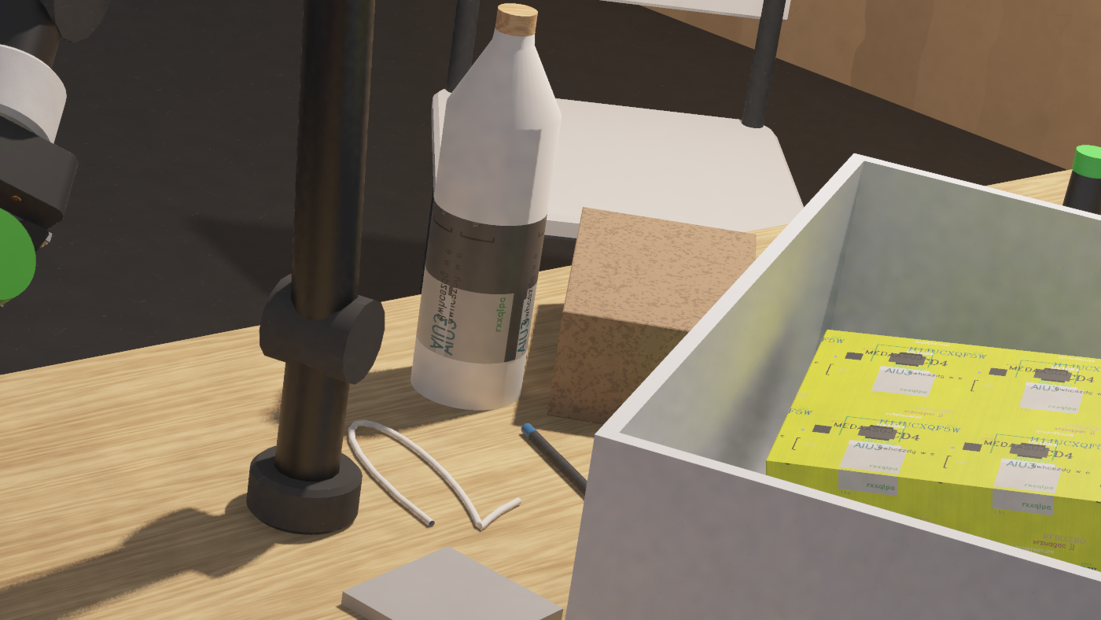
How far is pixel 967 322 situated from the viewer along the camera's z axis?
81.02 inches

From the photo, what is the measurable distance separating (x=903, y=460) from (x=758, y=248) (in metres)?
0.705

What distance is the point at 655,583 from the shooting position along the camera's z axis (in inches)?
60.95

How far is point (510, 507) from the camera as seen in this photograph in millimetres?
1904

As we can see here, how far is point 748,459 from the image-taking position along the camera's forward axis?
192.2 centimetres

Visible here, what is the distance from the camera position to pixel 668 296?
2.082m

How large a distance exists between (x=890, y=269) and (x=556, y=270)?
377 mm

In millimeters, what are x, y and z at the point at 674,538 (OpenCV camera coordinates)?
(72, 133, 1534)

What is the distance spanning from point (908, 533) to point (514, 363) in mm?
623

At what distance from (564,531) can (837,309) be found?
338mm

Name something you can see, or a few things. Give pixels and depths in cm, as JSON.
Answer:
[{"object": "bottle", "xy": [487, 223], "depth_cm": 199.0}, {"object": "box", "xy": [635, 303], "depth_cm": 205.9}]

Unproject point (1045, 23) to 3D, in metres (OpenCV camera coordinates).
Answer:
(0.901, -0.520, 4.811)

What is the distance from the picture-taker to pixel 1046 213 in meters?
2.007

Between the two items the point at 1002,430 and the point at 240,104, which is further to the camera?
the point at 240,104

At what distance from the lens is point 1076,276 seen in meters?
2.015

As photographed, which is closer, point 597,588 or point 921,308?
point 597,588

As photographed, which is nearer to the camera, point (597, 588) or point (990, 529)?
point (597, 588)

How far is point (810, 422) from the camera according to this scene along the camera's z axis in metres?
1.820
